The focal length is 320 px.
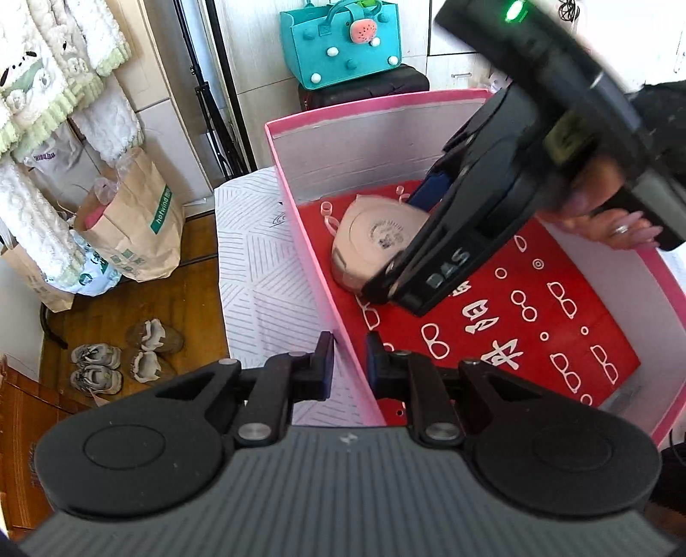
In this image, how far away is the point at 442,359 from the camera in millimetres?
200

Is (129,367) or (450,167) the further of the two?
(129,367)

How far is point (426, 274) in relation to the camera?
13.3cm

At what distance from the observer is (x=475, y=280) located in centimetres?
23.1

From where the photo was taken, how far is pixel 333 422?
179mm

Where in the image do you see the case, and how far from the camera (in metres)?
(373, 244), 0.211 metres

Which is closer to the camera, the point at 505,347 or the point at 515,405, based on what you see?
the point at 515,405

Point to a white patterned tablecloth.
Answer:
(262, 283)

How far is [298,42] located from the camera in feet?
2.00

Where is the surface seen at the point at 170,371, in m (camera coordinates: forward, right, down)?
(0.842, -0.538, 0.327)

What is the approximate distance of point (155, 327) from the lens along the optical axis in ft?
2.93

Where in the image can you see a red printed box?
(558,309)

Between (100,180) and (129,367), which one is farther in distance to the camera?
(129,367)

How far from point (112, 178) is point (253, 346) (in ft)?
2.81

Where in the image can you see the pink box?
(297, 226)

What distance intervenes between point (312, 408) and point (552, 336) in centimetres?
17.7

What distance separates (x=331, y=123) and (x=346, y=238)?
9.3cm

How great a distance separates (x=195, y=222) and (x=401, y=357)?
1.24 m

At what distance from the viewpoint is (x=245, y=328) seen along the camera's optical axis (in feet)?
0.77

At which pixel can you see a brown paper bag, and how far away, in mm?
(137, 232), 744 mm

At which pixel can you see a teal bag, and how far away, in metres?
[343, 43], 0.653 metres

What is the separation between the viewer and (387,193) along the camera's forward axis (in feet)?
0.93

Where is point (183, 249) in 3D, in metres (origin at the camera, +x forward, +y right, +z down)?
(1.100, -0.613, -0.060)
